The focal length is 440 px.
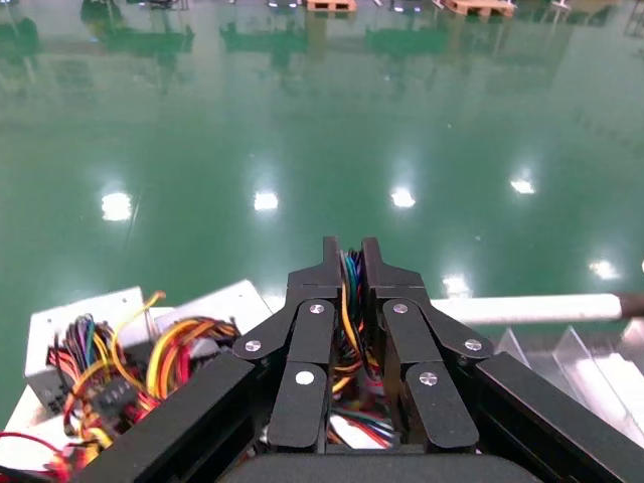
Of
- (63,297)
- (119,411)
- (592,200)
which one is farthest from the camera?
(592,200)

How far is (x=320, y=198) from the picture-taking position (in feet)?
5.958

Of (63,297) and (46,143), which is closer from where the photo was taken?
(63,297)

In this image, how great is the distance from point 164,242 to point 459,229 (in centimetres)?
110.9

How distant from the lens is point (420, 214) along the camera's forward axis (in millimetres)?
1763

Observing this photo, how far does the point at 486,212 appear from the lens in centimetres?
179.2

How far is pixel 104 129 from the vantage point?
2.189 metres

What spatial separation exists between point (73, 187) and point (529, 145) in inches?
84.77

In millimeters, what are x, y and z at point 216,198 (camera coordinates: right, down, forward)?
(-428, -174, 1790)

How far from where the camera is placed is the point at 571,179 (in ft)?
6.612

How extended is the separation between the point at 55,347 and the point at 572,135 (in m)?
2.640

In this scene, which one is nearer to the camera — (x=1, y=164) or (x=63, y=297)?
(x=63, y=297)

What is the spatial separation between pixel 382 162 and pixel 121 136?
1.274 meters

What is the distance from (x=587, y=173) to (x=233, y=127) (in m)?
1.731

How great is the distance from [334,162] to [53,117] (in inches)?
58.98

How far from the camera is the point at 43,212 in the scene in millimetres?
1700

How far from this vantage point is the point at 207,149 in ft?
6.794

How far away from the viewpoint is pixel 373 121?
7.693 feet

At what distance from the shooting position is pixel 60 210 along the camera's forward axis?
67.50 inches

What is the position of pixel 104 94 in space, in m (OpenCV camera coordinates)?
(-1.233, -0.835, 2.479)

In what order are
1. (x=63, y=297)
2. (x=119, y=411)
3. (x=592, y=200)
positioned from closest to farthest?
(x=119, y=411) < (x=63, y=297) < (x=592, y=200)

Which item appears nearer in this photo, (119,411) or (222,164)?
(119,411)

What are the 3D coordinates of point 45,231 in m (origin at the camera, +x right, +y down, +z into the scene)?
(-1.026, -0.036, 1.620)
